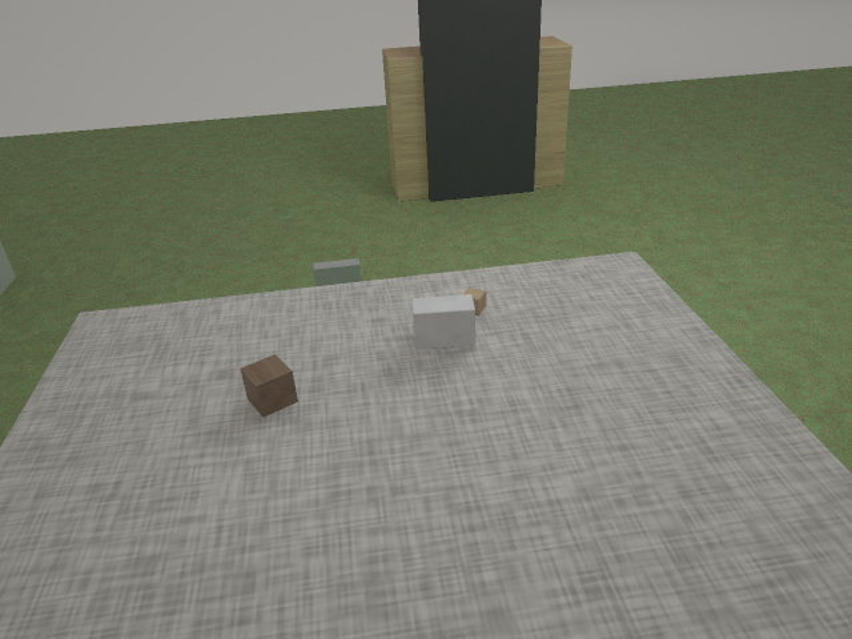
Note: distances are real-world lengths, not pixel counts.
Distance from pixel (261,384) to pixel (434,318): 8.3 inches
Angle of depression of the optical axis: 32°
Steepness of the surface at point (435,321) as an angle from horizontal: 90°
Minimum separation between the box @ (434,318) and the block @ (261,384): 6.1 inches
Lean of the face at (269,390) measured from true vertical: 0°
